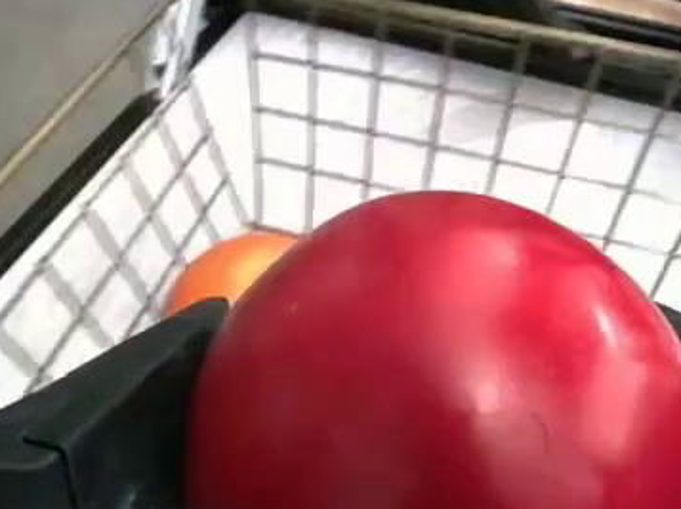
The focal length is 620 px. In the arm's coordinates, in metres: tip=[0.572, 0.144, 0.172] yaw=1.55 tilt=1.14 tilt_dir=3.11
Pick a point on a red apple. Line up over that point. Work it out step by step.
Red apple: pixel (453, 374)
Spot straight below the gripper: (425, 329)
Gap right in the picture ~ -0.001 m
Gap up in the picture ~ -0.029 m
Picture right, in the arm's axes = (cos(yaw), sin(yaw)) = (cos(1.55), sin(1.55)) = (0.021, 1.000)
Picture up, in the arm's axes = (-sin(yaw), cos(yaw)) = (-1.000, 0.021)
Move = gap right * picture right + gap up * picture up = -0.001 * (0.021, 1.000) + (-0.029) * (-1.000, 0.021) = (0.029, -0.002) m
New position = tip + move = (0.572, 0.144) + (0.029, -0.002) = (0.601, 0.142) m
Distance to move = sqrt(0.029**2 + (-0.002)**2) = 0.029 m
Lined up to begin with (within 0.02 m)? 0.029 >= 0.02, so no
